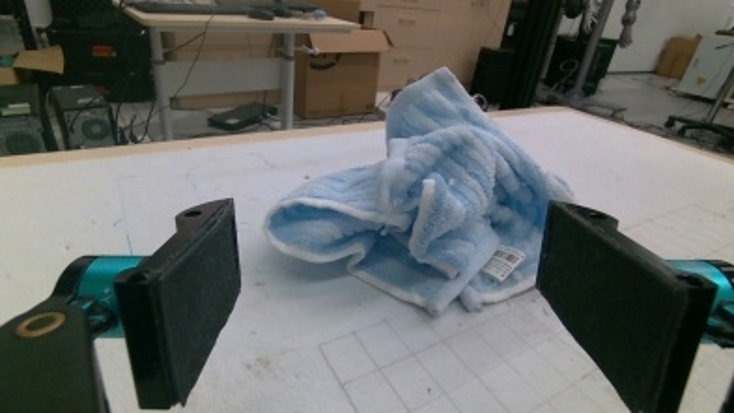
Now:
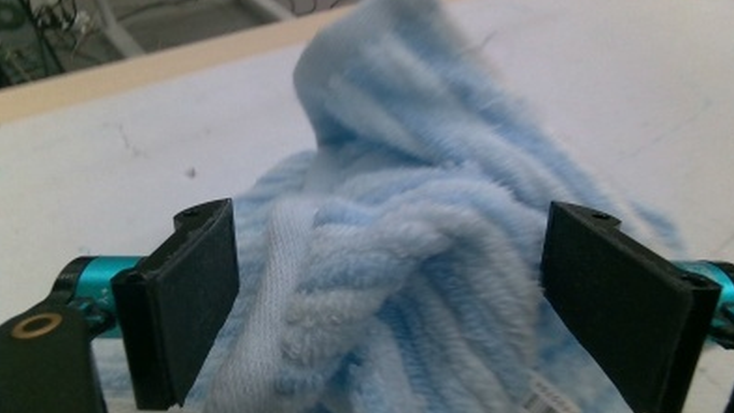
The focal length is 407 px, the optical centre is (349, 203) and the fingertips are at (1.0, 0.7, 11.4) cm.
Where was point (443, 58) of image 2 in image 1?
[456, 100]
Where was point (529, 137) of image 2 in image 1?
[494, 131]
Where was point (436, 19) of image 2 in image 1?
[453, 85]
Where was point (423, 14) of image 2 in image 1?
[448, 82]
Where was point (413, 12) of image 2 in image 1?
[444, 82]
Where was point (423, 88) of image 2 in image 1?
[448, 110]
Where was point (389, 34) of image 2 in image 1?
[434, 89]
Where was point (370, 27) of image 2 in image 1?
[427, 86]
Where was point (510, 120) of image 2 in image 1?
[486, 126]
